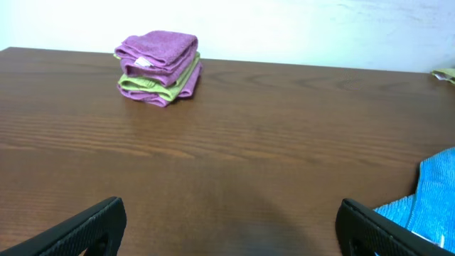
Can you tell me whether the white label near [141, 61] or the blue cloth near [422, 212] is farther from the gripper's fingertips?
The white label
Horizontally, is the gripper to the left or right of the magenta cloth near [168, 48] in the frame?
Right
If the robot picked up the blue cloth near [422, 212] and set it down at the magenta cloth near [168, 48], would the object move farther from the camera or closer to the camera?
Farther
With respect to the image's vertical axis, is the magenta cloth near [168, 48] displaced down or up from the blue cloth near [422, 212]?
Up
